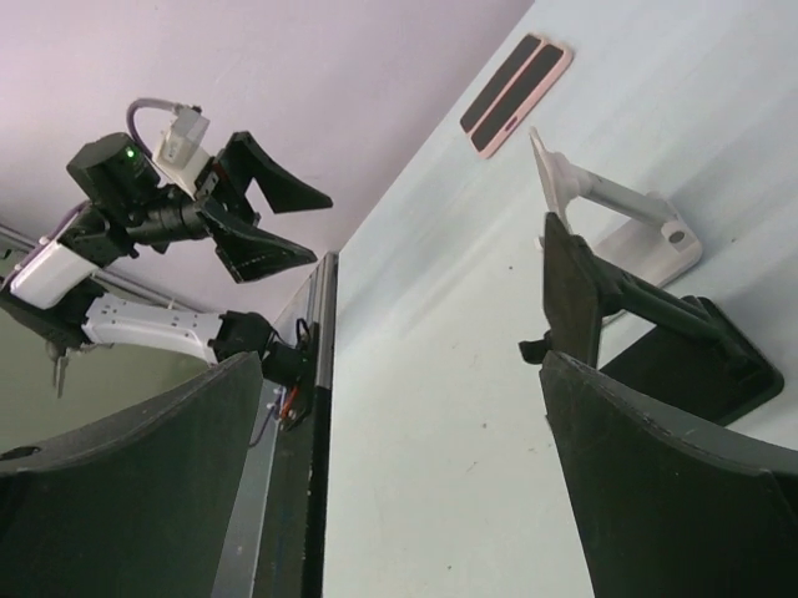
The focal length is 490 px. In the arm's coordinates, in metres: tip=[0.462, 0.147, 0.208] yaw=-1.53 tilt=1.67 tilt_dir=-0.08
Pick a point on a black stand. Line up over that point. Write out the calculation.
Black stand: pixel (696, 364)
Going straight down, the gripper lands at: (707, 527)
Offset right in the picture ≈ 0.035 m (as if seen from straight overhead; perspective puts the point's pixel left of the landing spot)
Offset up in the picture ≈ 0.074 m
Picture right, in the arm's axes = (cos(yaw), sin(yaw)) = (cos(-1.53), sin(-1.53)) = (0.041, -0.999)
Picture up, in the arm's axes = (-sin(yaw), cos(yaw)) = (0.999, 0.041)
Move = offset right × picture right + offset up × picture up = 0.035 × (0.041, -0.999) + 0.074 × (0.999, 0.041) = (0.075, -0.032) m
Target = tip + move = (0.462, 0.147) + (0.075, -0.032) = (0.537, 0.115) m
Length of the move = √(0.075² + (-0.032)²) = 0.082 m
Already lined up (within 0.02 m)? 0.082 ≥ 0.02, so no
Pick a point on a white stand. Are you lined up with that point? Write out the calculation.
White stand: pixel (655, 246)
Going straight down, the gripper lands at: (707, 527)
Offset right in the picture ≈ 0.050 m (as if seen from straight overhead; perspective puts the point's pixel left of the landing spot)
Offset up in the picture ≈ 0.163 m
Picture right, in the arm's axes = (cos(yaw), sin(yaw)) = (cos(-1.53), sin(-1.53)) = (0.041, -0.999)
Picture up, in the arm's axes = (-sin(yaw), cos(yaw)) = (0.999, 0.041)
Move = offset right × picture right + offset up × picture up = 0.050 × (0.041, -0.999) + 0.163 × (0.999, 0.041) = (0.165, -0.043) m
Target = tip + move = (0.462, 0.147) + (0.165, -0.043) = (0.627, 0.104) m
Length of the move = √(0.165² + (-0.043)²) = 0.171 m
Lined up (within 0.02 m)? 0.171 ≥ 0.02, so no
